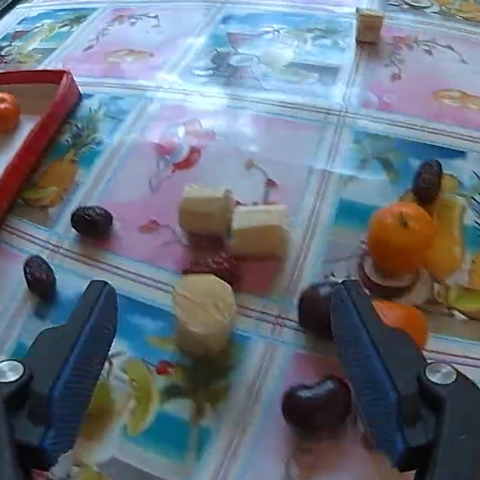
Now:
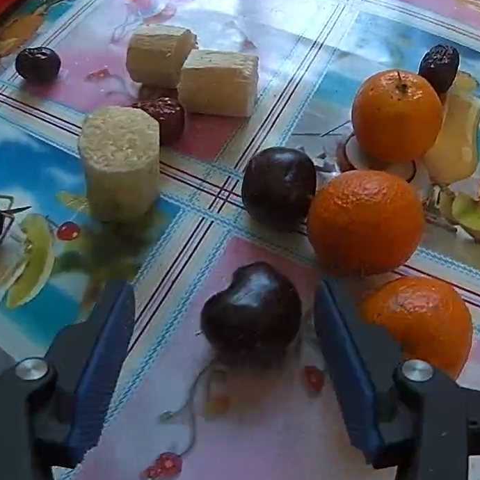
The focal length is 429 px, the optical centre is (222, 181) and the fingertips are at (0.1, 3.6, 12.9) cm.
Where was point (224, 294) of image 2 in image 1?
[294, 391]
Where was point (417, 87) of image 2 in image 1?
[414, 219]
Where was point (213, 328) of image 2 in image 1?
[293, 419]
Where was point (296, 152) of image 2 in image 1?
[331, 282]
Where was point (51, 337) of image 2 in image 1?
[173, 450]
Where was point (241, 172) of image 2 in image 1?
[291, 303]
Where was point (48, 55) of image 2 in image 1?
[102, 214]
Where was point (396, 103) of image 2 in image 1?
[401, 236]
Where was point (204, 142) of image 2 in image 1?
[254, 280]
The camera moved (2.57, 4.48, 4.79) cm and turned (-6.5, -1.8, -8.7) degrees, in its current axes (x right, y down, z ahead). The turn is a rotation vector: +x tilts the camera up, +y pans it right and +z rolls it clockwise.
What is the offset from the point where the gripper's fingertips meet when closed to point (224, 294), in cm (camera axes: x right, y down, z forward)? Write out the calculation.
Match in image 1: (294, 391)
Lens distortion: too large to triangulate
Depth ≈ 11.9 cm
Right of the camera = (x - centre x) · depth / focal length = (224 - 222) · 11.9 / 429 = 0.1 cm
Down from the camera = (y - centre y) · depth / focal length = (294 - 181) · 11.9 / 429 = 3.1 cm
From the fingertips = (right, down, depth) - fingertips = (0.1, 3.1, 11.9) - (0.1, 3.6, 12.9) = (0.0, -0.5, -1.0) cm
Is that point where the fingertips would close? yes
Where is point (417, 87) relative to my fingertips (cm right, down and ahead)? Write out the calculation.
Match in image 1: (414, 219)
Lens distortion: too large to triangulate
Depth ≈ 14.1 cm
Right of the camera ≈ 7.0 cm
Down from the camera ≈ -3.4 cm
From the fingertips = (right, down, depth) - fingertips = (7.0, -3.4, 14.1) - (0.1, 3.6, 12.9) = (6.9, -7.0, 1.2) cm
Is that point where the fingertips would close? no
